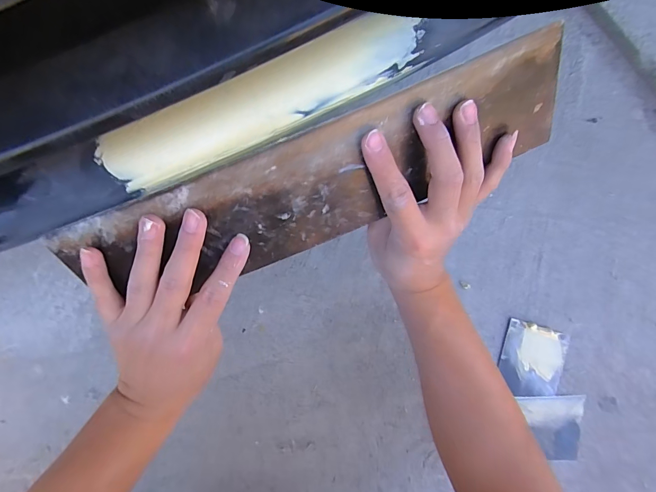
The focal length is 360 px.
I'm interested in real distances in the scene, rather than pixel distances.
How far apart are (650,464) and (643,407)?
2.54 inches

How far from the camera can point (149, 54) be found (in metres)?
0.175

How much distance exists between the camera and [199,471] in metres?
0.462

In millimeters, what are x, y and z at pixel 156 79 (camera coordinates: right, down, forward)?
(-83, -80, 174)

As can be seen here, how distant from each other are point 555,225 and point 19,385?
2.426 feet

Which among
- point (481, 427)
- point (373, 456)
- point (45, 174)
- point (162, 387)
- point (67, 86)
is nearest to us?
point (67, 86)

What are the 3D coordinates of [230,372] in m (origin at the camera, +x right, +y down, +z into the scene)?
(-0.128, 0.165, 0.472)

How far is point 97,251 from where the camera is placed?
9.49 inches

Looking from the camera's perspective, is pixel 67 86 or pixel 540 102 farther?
pixel 540 102

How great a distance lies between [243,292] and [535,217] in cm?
39.8

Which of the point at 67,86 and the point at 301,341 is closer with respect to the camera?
the point at 67,86

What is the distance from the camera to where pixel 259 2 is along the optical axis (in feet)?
0.578

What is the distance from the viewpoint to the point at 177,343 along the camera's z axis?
0.835 ft

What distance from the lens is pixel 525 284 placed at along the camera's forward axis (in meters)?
0.464

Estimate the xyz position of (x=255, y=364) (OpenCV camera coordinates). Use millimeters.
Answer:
(-95, 155, 472)

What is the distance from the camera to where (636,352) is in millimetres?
444

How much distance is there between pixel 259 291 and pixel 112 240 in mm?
252

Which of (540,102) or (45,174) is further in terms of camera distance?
(540,102)

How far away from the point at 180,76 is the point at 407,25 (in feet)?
0.480

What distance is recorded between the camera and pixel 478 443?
301 mm

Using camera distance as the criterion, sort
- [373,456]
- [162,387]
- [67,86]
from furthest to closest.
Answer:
1. [373,456]
2. [162,387]
3. [67,86]

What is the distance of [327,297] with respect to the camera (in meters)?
0.478

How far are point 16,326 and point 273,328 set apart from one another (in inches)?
13.96
